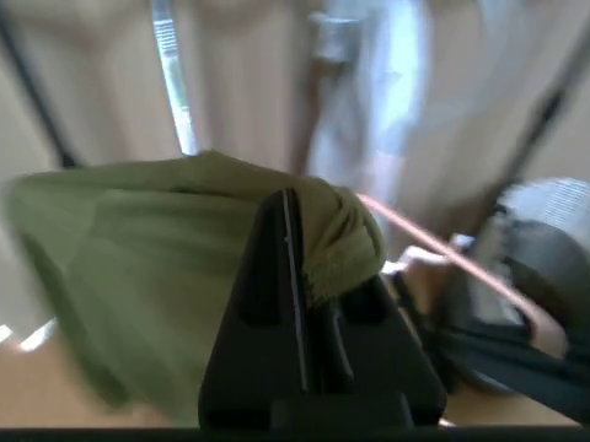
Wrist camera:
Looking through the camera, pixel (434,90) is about 87.7 cm away.
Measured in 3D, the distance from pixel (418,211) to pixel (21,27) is 101.4 cm.
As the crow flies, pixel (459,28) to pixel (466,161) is 38.1 cm.
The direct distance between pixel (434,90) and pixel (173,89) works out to 54.2 cm.
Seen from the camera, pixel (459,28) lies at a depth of 78.0 cm.
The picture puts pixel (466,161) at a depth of 107.0 cm.
